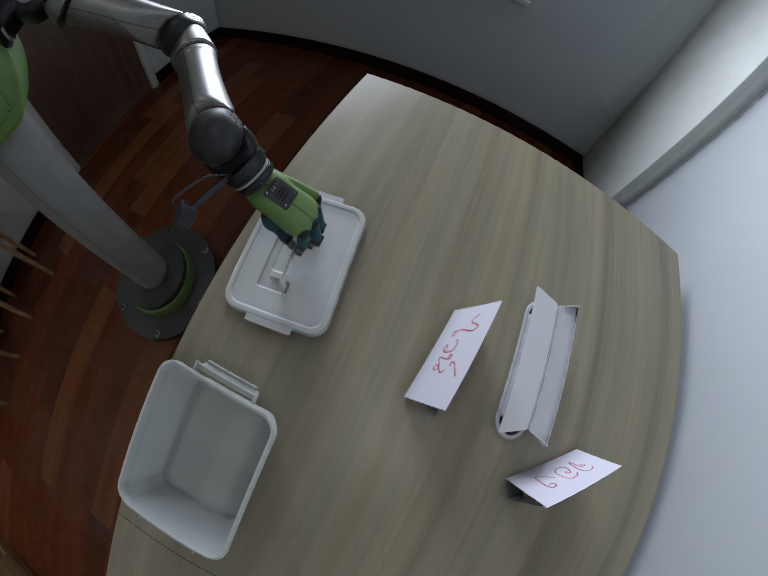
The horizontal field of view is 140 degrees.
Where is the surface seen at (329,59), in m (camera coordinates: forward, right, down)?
(1.832, -0.392, -1.644)

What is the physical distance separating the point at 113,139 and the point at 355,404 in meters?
2.30

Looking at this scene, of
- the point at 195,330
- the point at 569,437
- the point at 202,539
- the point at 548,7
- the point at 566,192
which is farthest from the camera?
the point at 548,7

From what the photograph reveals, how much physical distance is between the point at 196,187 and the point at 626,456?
1.99 m

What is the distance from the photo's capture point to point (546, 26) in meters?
1.14

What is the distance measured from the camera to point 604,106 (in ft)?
4.54

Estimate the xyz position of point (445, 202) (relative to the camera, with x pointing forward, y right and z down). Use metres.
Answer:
(0.635, 0.129, -0.179)

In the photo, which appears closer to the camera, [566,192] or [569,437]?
[569,437]

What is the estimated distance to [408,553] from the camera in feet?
1.34

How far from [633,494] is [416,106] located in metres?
1.15

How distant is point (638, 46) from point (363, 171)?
5.878ft

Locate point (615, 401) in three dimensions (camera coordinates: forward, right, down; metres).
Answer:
(0.556, 0.533, 0.261)

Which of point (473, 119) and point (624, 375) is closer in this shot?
point (624, 375)

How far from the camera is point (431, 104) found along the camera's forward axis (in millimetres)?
737

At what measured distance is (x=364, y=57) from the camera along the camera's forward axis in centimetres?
178.9

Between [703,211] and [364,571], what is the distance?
1.54m

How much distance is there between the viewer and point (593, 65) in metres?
1.20

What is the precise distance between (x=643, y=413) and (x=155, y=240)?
1.81m

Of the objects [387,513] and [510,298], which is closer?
[387,513]

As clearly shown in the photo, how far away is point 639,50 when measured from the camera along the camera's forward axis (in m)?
0.95

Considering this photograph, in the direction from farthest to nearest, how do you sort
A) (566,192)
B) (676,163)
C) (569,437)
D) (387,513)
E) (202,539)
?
(676,163) → (566,192) → (569,437) → (387,513) → (202,539)

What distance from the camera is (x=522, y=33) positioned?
124.7cm

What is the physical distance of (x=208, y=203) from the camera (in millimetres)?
1350
